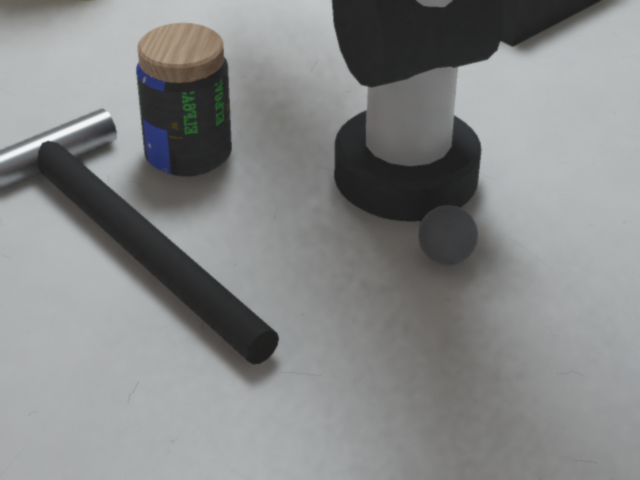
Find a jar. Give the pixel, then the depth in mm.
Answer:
[184,99], 879 mm

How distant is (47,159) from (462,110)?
0.323 metres

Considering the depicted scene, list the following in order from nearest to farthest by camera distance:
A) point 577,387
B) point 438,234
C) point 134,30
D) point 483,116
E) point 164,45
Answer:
point 577,387 < point 438,234 < point 164,45 < point 483,116 < point 134,30

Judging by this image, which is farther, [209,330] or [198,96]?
[198,96]

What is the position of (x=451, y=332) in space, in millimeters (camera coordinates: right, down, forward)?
(83, 59, 804)

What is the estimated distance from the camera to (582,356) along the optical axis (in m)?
0.788

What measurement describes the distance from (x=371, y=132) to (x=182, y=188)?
14.4 centimetres

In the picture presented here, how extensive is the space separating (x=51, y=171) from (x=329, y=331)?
0.244 meters

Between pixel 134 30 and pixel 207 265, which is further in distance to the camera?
pixel 134 30

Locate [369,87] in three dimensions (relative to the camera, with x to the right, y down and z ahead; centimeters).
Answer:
(3.4, -10.4, 86.7)

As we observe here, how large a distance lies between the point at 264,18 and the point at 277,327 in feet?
1.282

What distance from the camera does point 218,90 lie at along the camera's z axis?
2.922 feet

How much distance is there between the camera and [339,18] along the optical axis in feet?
2.789

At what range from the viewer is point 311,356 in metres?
0.786

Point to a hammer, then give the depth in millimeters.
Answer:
[134,228], 843 millimeters

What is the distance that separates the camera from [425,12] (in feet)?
2.624

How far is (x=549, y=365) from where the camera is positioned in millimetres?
781

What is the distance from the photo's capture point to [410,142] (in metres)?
0.869

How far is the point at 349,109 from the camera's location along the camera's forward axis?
99.8 centimetres
